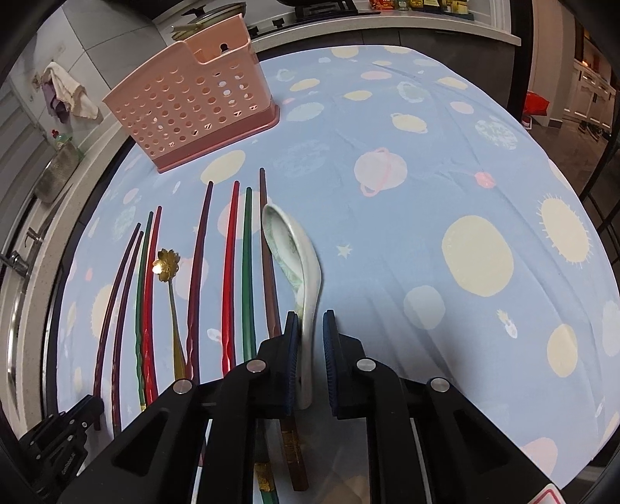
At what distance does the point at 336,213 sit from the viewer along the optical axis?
16.0cm

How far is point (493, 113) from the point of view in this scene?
0.596 ft

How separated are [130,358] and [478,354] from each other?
24.9 centimetres

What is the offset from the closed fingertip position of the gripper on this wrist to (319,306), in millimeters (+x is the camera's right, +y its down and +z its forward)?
(3, -11, 5)

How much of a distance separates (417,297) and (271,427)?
0.11 m

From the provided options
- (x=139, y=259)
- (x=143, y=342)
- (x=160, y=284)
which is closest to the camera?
(x=143, y=342)

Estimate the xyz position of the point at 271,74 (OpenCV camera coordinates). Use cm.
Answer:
(-7.7, -35.2, 34.9)

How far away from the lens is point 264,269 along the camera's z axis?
154 millimetres

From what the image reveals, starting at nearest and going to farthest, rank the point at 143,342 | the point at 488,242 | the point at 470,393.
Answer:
the point at 470,393
the point at 488,242
the point at 143,342

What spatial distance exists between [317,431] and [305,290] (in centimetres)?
7.8

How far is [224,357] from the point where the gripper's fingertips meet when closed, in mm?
59

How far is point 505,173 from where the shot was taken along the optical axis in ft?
0.47

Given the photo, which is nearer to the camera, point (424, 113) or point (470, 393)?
point (470, 393)

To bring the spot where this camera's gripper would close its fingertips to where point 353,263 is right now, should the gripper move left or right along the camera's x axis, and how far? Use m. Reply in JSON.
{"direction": "right", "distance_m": 0.024}

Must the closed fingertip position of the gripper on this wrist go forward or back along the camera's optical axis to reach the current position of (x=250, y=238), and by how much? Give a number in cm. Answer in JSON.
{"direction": "forward", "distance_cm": 4.0}

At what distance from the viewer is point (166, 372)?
135mm

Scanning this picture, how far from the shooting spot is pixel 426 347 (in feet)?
0.35

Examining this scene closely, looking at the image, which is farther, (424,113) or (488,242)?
(424,113)

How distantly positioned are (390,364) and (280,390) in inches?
2.58

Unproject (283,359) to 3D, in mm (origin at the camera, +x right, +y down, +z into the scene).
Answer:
(-10, 36, 83)

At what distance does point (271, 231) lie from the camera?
15.4 cm

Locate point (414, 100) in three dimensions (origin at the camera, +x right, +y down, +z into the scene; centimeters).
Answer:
(11.8, -18.3, 21.2)

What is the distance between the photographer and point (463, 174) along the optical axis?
0.15 m

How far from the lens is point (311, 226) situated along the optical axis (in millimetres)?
160

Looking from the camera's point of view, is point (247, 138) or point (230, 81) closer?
point (230, 81)

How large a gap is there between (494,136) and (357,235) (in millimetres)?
190

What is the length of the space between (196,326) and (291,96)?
304 millimetres
